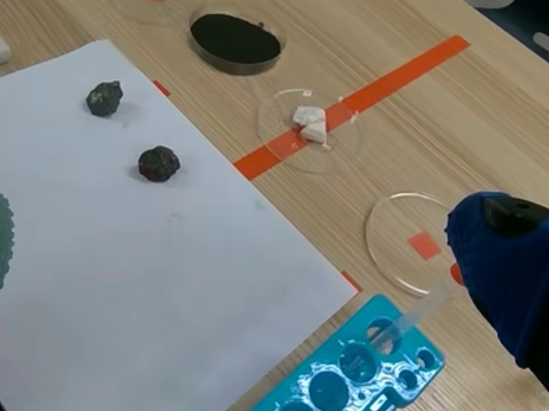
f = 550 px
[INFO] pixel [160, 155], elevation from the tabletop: 1.8 cm
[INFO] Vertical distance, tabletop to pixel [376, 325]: 7.0 cm
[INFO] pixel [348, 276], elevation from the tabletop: 0.0 cm
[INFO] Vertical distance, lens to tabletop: 32.7 cm
